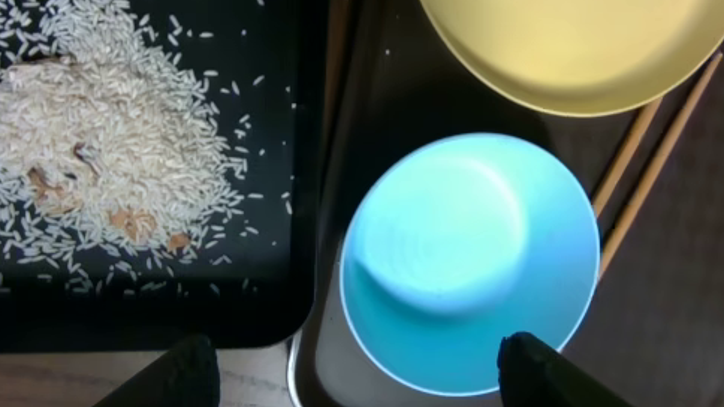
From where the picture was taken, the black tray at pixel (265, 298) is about 10 inches away.
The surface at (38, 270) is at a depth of 9 inches.
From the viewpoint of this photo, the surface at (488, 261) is 10 inches away.
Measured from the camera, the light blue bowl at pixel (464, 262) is 10 inches away.
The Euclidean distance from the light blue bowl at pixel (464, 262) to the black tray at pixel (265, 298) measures 4 inches.
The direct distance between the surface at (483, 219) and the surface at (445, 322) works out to 2 inches.
